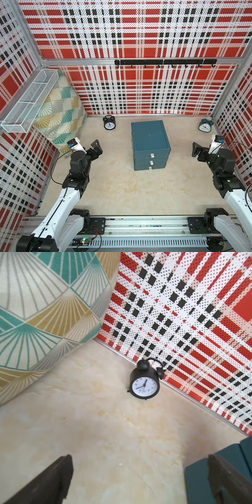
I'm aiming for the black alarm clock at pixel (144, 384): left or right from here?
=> right
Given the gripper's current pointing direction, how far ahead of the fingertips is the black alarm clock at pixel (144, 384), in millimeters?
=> 303 millimetres
